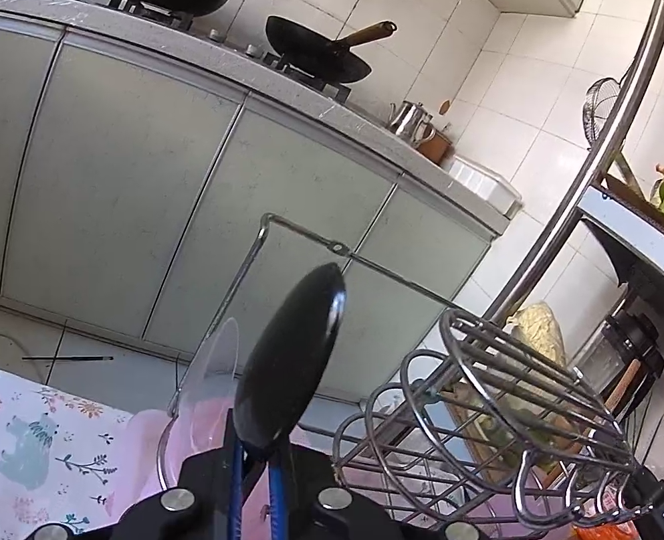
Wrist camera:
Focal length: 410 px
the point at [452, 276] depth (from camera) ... 114.8 cm
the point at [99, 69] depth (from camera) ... 62.9 cm
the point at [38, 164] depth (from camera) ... 67.0 cm
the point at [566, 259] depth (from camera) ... 91.3 cm
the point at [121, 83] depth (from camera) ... 65.9 cm
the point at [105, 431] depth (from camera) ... 26.0 cm
